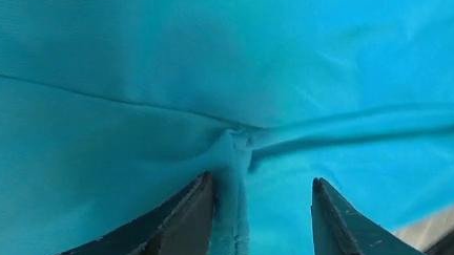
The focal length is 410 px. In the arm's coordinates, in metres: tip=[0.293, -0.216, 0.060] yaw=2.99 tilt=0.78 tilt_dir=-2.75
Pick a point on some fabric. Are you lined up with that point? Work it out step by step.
Fabric: at (147, 35)
Spot straight below the gripper: (206, 144)
Gap right in the picture ~ -0.017 m
Gap up in the picture ~ 0.049 m
Picture right, in the arm's axes = (cos(yaw), sin(yaw)) = (cos(2.99), sin(2.99)) = (-0.989, 0.151)
Picture up, in the arm's axes = (-sin(yaw), cos(yaw)) = (-0.151, -0.989)
Move = gap right * picture right + gap up * picture up = -0.017 * (-0.989, 0.151) + 0.049 * (-0.151, -0.989) = (0.009, -0.051) m
Target = tip + move = (0.293, -0.216) + (0.009, -0.051) = (0.302, -0.267) m
Length of the move = sqrt(0.009**2 + (-0.051)**2) = 0.052 m
Lined up (within 0.02 m)? 0.052 >= 0.02, so no
